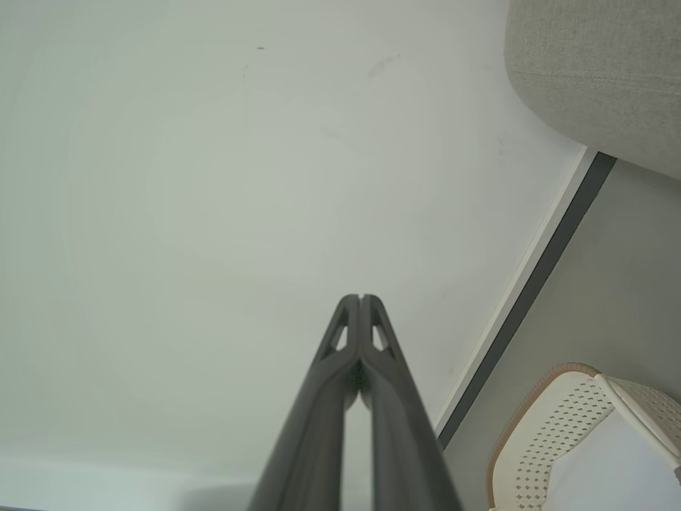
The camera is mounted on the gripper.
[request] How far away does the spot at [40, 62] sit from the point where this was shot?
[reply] 481 millimeters.
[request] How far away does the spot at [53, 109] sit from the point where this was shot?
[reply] 509 millimeters.
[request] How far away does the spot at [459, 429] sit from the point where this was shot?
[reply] 870 millimeters.
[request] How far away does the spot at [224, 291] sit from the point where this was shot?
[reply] 661 millimeters.
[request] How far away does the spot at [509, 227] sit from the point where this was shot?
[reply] 623 millimeters.
